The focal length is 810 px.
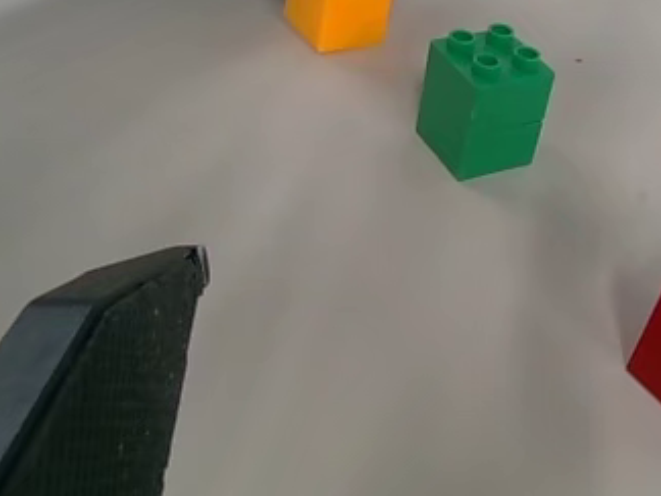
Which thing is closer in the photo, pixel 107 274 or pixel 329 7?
pixel 107 274

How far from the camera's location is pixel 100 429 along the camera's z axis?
0.246 feet

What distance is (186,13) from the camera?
0.33 metres

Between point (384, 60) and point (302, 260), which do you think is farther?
point (384, 60)

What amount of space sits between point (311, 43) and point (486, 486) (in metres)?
0.20

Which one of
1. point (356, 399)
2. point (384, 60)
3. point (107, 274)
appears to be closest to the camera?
point (107, 274)

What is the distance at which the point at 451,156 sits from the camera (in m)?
0.27

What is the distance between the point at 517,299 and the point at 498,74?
72 mm

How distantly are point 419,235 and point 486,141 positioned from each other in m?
0.04

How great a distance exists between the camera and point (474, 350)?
21.4cm

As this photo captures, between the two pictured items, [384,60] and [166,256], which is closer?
[166,256]

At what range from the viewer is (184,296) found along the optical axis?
0.10m

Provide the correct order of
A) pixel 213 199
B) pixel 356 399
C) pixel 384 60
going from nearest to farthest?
1. pixel 356 399
2. pixel 213 199
3. pixel 384 60

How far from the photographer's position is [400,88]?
0.31 meters

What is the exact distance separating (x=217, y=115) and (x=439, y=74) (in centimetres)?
7.8

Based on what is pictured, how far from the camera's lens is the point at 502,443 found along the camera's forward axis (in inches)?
7.59

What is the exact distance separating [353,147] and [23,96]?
0.366 feet

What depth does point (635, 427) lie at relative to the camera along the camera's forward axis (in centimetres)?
19.8

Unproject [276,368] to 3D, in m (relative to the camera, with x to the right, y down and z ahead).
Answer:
(-0.013, 0.029, 0.206)

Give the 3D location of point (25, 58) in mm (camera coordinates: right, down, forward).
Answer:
(-108, -68, 302)

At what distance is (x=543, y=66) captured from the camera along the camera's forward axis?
254 mm

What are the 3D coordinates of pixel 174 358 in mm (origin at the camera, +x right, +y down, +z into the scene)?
(-17, 12, 95)

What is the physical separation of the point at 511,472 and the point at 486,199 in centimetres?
10.1
